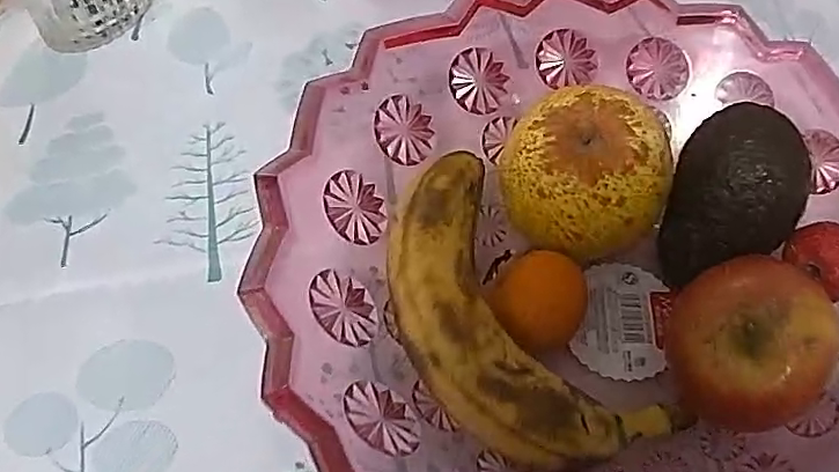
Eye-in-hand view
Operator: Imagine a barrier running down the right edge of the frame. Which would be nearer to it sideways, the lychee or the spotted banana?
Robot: The lychee.
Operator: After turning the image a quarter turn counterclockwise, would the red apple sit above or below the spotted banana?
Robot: Above.
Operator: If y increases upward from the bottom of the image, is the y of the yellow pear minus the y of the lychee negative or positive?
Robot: Positive.
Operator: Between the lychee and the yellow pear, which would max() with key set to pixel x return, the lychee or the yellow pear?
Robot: The lychee.
